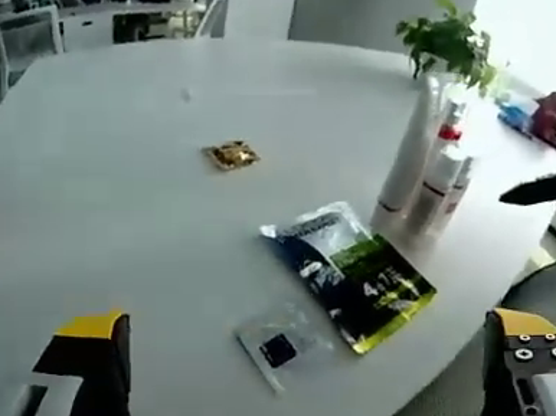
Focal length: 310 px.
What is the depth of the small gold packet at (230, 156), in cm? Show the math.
Real size ~ 6.1 cm
Opposite edges: (212, 161), (253, 150)
Size in pixels = sqrt((253 - 212)**2 + (161 - 150)**2) = 42 px
Depth = focal length * real size / size in pixels = 310 * 6.1 / 42 = 45.0 cm
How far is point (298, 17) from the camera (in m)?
3.409
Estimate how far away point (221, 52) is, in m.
0.906
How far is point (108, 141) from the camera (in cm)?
39.1
